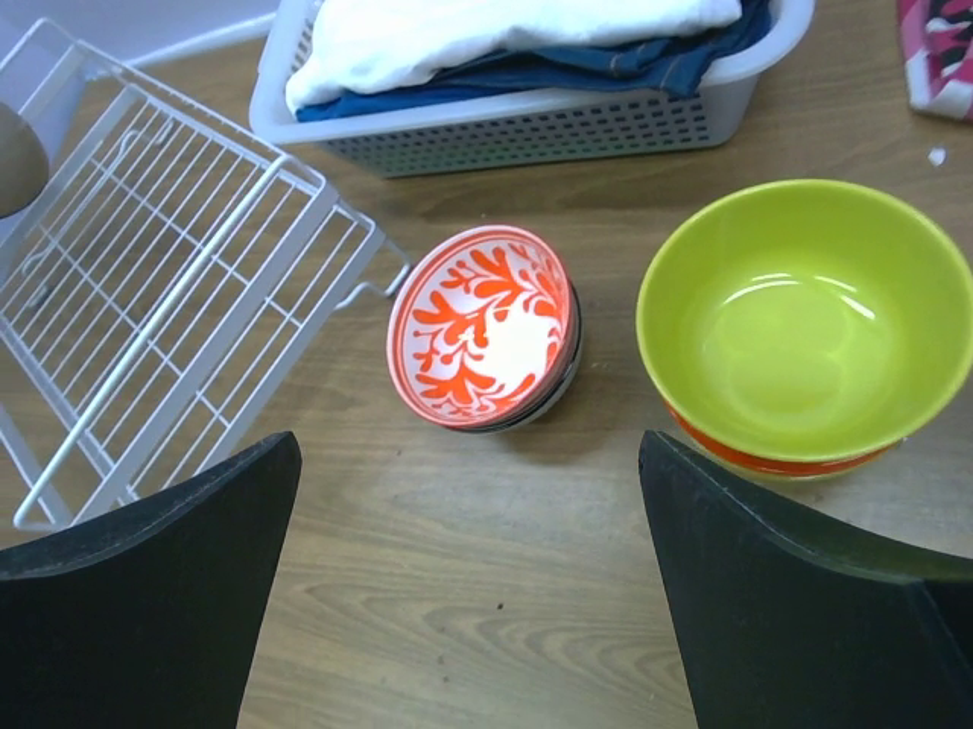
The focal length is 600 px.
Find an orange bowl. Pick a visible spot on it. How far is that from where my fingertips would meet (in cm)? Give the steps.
Where the fingertips would meet: pixel (466, 446), depth ~ 14.9 cm
Orange bowl: pixel (481, 325), depth ~ 36.9 cm
Ahead = object depth - fingertip depth = 36.9 - 14.9 = 22.0 cm
Right of the fingertips ~ 0.0 cm
Down from the fingertips ~ -4.6 cm
Distance = sqrt(ahead**2 + right**2 + down**2) = sqrt(22.0**2 + 0.0**2 + (-4.6)**2) = 22.5 cm
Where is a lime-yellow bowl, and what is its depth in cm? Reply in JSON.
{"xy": [806, 312], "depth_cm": 25.3}
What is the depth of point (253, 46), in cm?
63.5
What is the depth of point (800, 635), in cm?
7.2
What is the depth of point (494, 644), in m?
0.336
